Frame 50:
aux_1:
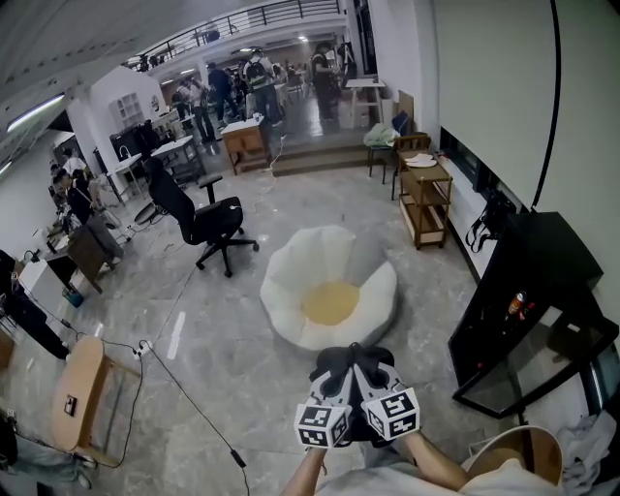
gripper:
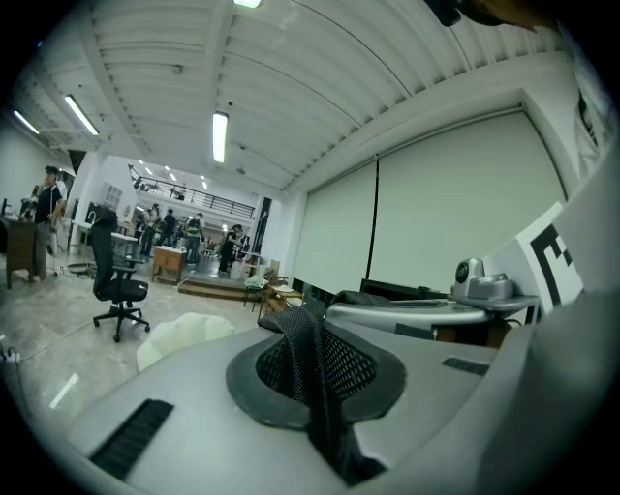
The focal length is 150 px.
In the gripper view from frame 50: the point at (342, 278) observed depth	1.73 m
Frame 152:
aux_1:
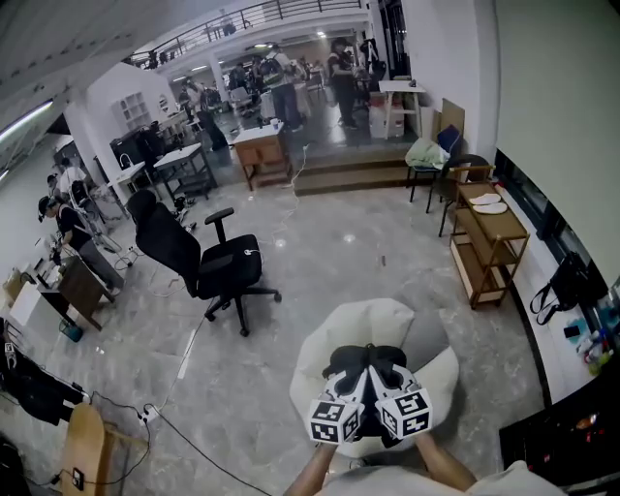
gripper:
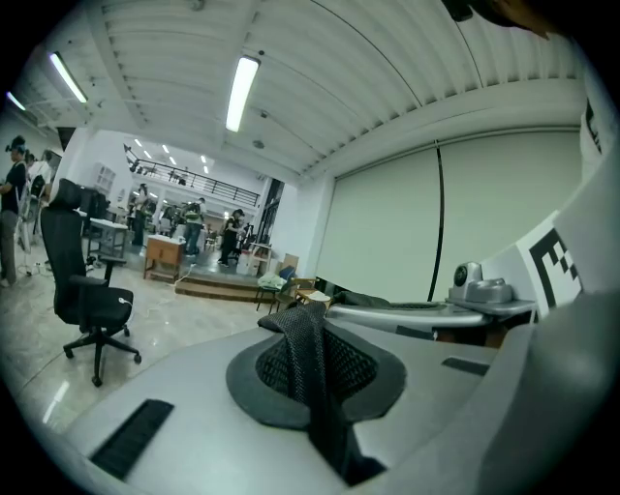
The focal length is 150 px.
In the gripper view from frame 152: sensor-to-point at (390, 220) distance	1.49 m
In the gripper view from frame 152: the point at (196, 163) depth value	4.22 m
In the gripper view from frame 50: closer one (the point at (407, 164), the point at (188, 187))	The point at (407, 164)
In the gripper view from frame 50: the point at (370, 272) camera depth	1.41 m
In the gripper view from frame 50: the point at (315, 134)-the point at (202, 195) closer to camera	The point at (315, 134)
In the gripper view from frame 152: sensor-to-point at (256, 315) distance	1.96 m
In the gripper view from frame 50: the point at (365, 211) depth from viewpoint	1.62 m
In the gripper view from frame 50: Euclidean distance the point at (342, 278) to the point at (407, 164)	1.47 m
